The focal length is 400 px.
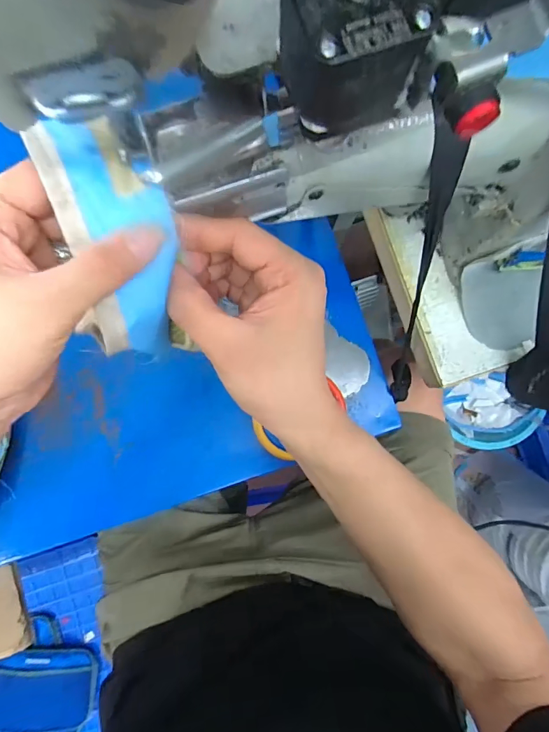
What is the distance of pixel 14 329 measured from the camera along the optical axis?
16.8 centimetres

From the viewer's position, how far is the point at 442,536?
0.847 ft

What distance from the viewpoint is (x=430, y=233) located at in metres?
0.283

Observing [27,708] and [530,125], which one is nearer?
[530,125]

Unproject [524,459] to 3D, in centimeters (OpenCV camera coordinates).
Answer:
(66.1, 24.7, 106.9)

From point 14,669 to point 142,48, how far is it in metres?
0.974

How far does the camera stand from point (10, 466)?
0.450 metres

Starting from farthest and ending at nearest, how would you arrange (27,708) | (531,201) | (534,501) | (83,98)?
(534,501) > (27,708) > (531,201) > (83,98)

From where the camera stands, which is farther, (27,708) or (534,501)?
(534,501)

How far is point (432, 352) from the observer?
0.389 m

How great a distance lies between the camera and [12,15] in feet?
0.345

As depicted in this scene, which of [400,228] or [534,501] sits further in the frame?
[534,501]

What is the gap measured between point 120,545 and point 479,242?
494mm

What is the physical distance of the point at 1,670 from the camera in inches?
28.46

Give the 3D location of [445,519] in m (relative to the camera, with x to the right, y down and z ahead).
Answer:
(0.112, 0.101, 0.266)

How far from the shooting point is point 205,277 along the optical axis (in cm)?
25.0

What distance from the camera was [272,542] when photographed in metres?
0.509

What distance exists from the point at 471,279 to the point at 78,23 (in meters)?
0.355

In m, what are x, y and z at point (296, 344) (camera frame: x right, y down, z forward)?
(0.012, -0.012, 0.222)

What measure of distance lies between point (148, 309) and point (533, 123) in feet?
0.806

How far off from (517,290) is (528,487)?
0.764 m

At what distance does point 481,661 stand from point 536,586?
83.1 cm

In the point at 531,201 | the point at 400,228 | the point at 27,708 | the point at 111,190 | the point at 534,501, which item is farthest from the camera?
the point at 534,501
